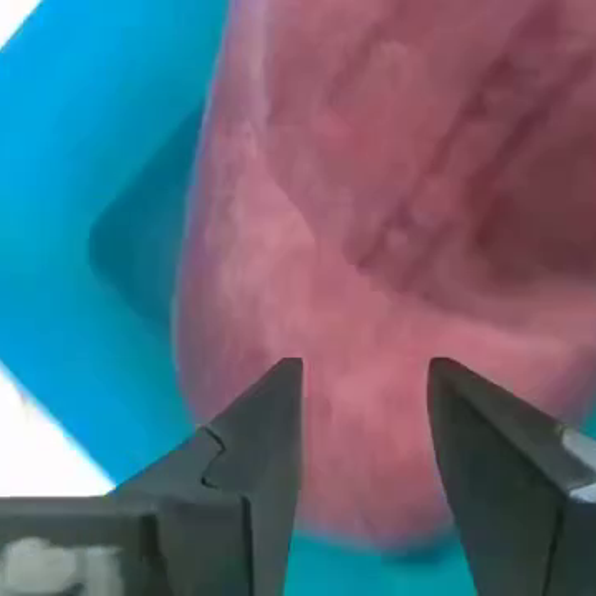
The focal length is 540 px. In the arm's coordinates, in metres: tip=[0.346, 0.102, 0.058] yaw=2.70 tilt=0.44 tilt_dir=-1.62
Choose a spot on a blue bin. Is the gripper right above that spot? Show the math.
Blue bin: at (68, 174)
Spot straight below the gripper: (391, 370)
Offset right in the picture ~ -0.109 m
Offset up in the picture ~ 0.064 m
Picture right, in the arm's axes = (cos(yaw), sin(yaw)) = (cos(2.70), sin(2.70)) = (-0.904, 0.427)
Picture up, in the arm's axes = (-sin(yaw), cos(yaw)) = (-0.427, -0.904)
Move = offset right * picture right + offset up * picture up = -0.109 * (-0.904, 0.427) + 0.064 * (-0.427, -0.904) = (0.071, -0.104) m
Goal = tip + move = (0.346, 0.102) + (0.071, -0.104) = (0.417, -0.002) m
Length of the move = sqrt(0.071**2 + (-0.104)**2) = 0.126 m
Lined up (within 0.02 m)? 0.126 >= 0.02, so no
